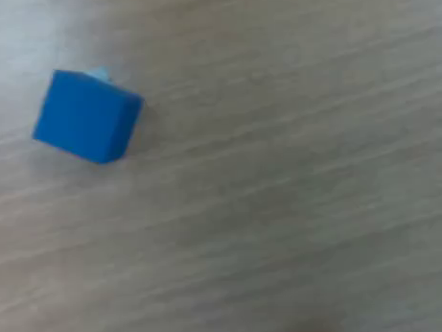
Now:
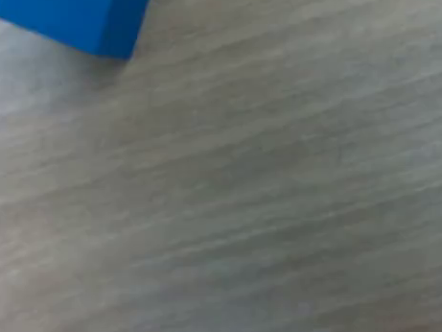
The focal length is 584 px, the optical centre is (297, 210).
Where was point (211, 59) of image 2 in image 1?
[178, 158]
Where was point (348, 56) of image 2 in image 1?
[271, 157]
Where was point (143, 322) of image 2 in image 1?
out of view
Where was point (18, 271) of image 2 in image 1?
[34, 305]
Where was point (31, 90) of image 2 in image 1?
[51, 178]
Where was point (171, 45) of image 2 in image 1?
[150, 148]
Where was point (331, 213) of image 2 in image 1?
[261, 263]
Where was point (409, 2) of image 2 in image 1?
[311, 123]
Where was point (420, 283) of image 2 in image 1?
[323, 312]
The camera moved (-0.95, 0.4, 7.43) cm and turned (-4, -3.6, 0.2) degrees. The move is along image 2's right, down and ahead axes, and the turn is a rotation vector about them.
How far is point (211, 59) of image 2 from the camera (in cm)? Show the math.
Same point in image 1: (178, 158)
Lens distortion: small
Without the rotation = (178, 158) rotated by (4, 3.6, -0.2) degrees = (215, 118)
Parallax in y = 118 - 59 = 59 px
Pixels from centre = 118 - 210 = -92 px
Depth = (focal length × move down - pixels from centre × move ahead) / parallax = (584 × 0.4 - (-92) × 7.43) / 59 = (233.6 - (-683.56)) / 59 = 917.16 / 59 = 15.5 cm
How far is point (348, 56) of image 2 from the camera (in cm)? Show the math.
Same point in image 1: (271, 157)
Lens distortion: small
Without the rotation = (271, 157) rotated by (4, 3.6, -0.2) degrees = (307, 116)
Parallax in y = 116 - 56 = 60 px
Pixels from centre = 116 - 210 = -94 px
Depth = (focal length × move down - pixels from centre × move ahead) / parallax = (584 × 0.4 - (-94) × 7.43) / 60 = (233.6 - (-698.42)) / 60 = 932.02 / 60 = 15.5 cm
